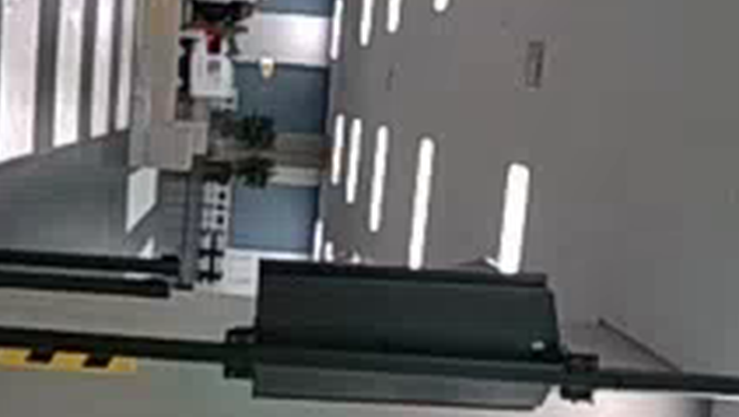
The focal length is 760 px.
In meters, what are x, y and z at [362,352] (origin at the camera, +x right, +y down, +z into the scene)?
(-0.024, 0.325, 1.759)

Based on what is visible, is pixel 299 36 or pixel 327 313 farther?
pixel 299 36

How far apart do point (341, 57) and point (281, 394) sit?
374.14 inches

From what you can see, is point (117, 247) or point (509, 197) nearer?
point (509, 197)

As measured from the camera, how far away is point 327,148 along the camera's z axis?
11.722 metres

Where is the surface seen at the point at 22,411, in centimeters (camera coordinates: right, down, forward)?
(-114.6, 67.7, 238.8)

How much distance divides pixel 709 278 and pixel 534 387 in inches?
47.18

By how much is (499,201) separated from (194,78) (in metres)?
5.373

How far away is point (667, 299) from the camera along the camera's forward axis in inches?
119.45

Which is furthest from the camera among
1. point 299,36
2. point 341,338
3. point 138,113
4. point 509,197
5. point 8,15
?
point 299,36

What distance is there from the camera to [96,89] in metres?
4.939

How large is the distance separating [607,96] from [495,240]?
62.15 inches

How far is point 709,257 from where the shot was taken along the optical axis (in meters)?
2.792

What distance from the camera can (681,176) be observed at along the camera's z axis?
299.7 centimetres

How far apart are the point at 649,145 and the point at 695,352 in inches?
33.45

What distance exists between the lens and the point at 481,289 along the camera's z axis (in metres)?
1.890

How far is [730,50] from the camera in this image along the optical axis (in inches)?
107.86

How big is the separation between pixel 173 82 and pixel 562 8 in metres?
4.221

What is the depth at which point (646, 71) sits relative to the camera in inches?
129.47

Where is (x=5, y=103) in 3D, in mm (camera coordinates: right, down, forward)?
(-1627, -469, 3165)

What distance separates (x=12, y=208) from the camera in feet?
11.199

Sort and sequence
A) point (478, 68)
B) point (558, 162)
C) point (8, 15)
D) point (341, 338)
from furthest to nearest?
1. point (478, 68)
2. point (558, 162)
3. point (8, 15)
4. point (341, 338)

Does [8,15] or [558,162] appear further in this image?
[558,162]
